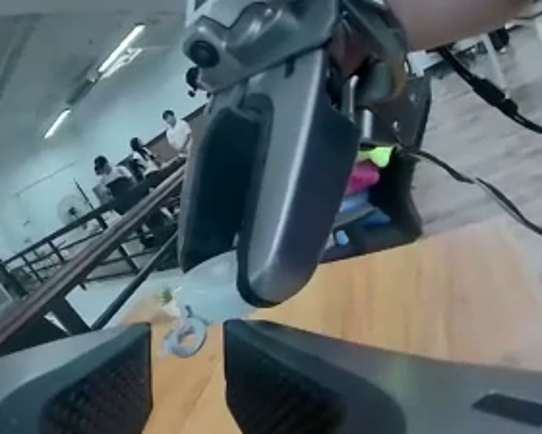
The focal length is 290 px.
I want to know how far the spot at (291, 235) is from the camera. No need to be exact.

It's about 10 cm away.

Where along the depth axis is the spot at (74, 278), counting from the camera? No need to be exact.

81 cm or so.

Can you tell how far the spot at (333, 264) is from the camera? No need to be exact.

I'd estimate 66 cm.

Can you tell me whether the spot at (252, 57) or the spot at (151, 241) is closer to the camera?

The spot at (252, 57) is closer.

